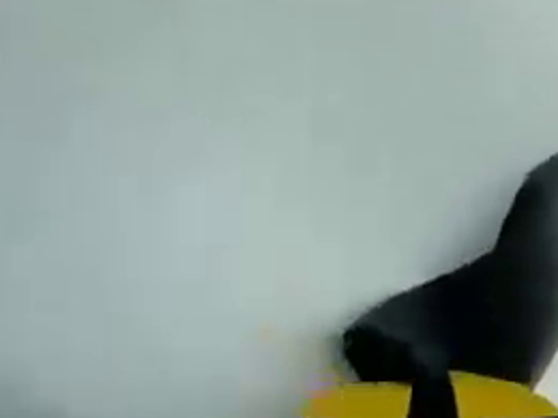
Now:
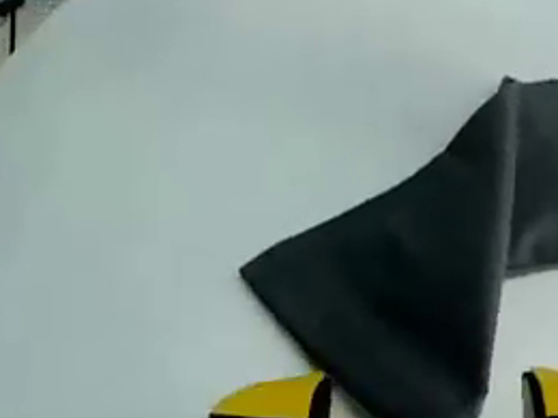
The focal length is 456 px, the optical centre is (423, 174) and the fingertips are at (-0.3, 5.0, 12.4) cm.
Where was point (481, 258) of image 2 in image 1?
[551, 312]
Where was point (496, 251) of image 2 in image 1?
out of view
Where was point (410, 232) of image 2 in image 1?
[498, 274]
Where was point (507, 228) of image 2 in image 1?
out of view
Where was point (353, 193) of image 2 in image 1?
[455, 202]
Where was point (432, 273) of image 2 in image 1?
[506, 325]
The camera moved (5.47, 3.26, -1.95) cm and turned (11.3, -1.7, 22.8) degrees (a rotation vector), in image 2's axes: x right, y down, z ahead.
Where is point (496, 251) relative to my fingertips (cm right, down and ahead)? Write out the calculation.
In image 1: out of view, so can't triangulate
Depth ≈ 17.6 cm
Right of the camera = (x - centre x) · depth / focal length = (496 - 423) · 17.6 / 456 = 2.8 cm
Down from the camera = (y - centre y) · depth / focal length = (251 - 174) · 17.6 / 456 = 3.0 cm
Offset = (right, down, depth) - fingertips = (2.8, 3.0, 17.6) - (-0.3, 5.0, 12.4) = (3.1, -2.0, 5.2) cm
Between the fingers? no
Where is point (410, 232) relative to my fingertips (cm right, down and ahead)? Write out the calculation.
In image 1: (498, 274)
Lens distortion: small
Corrected for the turn = (498, 274) rotated by (-11.3, 1.7, -22.8) degrees = (570, 329)
Parallax in x = 570 - 410 = 160 px
Pixels from centre = 570 - 423 = 147 px
Depth = (focal length · move right - pixels from centre · move ahead) / parallax = (456 · 5.47 - 147 · (-1.95)) / 160 = (2494.32 - (-286.65)) / 160 = 2780.97 / 160 = 17.4 cm
Right of the camera = (x - centre x) · depth / focal length = (410 - 423) · 17.4 / 456 = -0.5 cm
Down from the camera = (y - centre y) · depth / focal length = (232 - 174) · 17.4 / 456 = 2.2 cm
Offset = (right, down, depth) - fingertips = (-0.5, 2.2, 17.4) - (-0.3, 5.0, 12.4) = (-0.2, -2.8, 5.0) cm
Between the fingers? no
